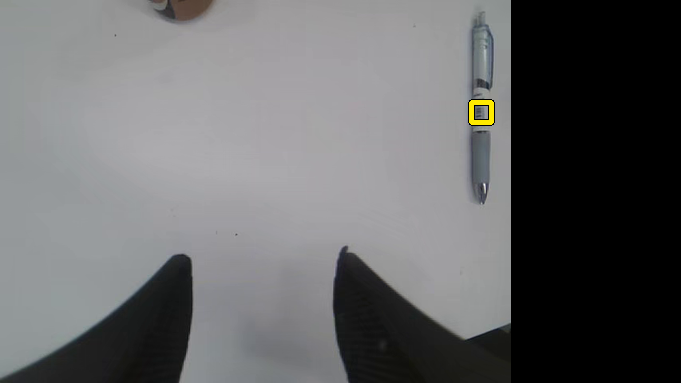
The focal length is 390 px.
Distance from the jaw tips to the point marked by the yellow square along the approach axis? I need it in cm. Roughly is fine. 20
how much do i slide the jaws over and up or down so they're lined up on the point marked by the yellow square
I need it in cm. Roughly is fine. 17 to the right / 1 up
